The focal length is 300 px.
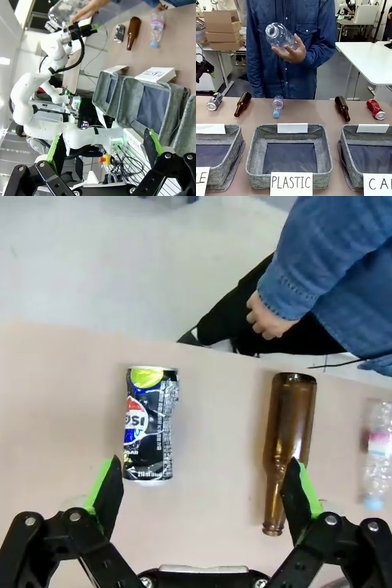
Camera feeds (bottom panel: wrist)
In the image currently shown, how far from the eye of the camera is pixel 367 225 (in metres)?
0.24

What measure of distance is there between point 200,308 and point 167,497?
42.92 inches

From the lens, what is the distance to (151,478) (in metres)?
0.27

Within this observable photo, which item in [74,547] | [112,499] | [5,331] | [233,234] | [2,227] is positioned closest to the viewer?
[74,547]

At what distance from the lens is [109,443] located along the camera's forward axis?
0.985 feet

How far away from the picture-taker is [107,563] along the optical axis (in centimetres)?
7.4

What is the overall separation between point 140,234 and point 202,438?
1206 mm

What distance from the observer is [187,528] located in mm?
322

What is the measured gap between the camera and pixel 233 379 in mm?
345

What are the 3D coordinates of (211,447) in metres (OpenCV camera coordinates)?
(0.018, 0.063, 0.334)

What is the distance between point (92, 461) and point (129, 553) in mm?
118

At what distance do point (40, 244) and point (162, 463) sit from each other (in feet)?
4.15

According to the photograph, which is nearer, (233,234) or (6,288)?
(6,288)

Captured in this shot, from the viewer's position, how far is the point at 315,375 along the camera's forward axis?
384mm

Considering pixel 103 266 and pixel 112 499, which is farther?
pixel 103 266

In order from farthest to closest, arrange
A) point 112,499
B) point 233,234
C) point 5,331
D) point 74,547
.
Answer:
1. point 233,234
2. point 5,331
3. point 112,499
4. point 74,547

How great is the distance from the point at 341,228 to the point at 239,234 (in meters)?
1.29

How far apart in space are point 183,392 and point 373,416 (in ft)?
1.02

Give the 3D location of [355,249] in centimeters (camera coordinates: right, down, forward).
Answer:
(18.2, -16.1, 27.4)

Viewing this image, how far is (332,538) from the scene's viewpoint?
0.277 ft

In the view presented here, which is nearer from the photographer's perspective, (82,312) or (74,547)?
(74,547)

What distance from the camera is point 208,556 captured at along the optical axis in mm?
329

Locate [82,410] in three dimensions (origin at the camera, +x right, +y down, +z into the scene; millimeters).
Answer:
(-119, 19, 293)
